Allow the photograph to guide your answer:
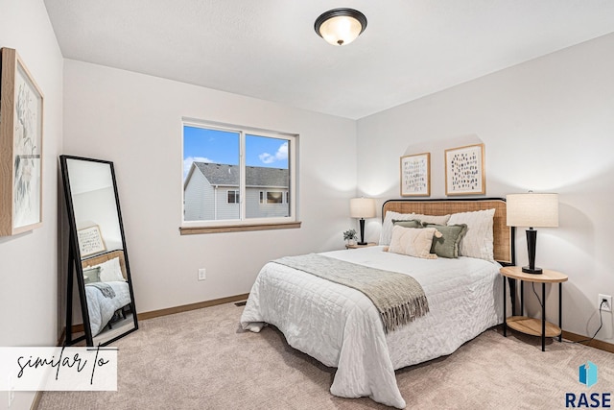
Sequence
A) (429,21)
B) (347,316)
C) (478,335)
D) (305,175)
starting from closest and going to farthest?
(347,316) → (429,21) → (478,335) → (305,175)

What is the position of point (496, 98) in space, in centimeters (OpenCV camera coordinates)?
(190, -107, 312)

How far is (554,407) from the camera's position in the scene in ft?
5.75

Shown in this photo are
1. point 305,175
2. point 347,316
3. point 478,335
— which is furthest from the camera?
point 305,175

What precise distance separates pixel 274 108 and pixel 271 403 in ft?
10.8

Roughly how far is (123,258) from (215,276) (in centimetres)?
101

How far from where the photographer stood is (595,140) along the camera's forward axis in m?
2.49

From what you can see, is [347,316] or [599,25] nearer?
[347,316]

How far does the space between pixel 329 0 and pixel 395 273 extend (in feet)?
6.34

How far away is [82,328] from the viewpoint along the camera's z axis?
2828 mm

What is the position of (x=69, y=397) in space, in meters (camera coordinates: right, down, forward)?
(-1.45, 1.17, 1.89)

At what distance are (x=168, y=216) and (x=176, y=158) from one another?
62cm

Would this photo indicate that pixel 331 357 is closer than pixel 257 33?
Yes

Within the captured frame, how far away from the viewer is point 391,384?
1.75m

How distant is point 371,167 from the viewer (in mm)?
4551

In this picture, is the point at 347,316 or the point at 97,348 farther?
the point at 97,348

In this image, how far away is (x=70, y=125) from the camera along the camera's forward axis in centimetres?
278

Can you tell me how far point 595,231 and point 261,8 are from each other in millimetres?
3058

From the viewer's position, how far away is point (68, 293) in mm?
2580

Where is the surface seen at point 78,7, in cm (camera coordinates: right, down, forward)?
(-154, -133, 209)

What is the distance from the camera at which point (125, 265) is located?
2.87 m

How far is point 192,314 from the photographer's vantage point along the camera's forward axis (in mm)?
3262

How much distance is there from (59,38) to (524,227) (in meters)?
4.16
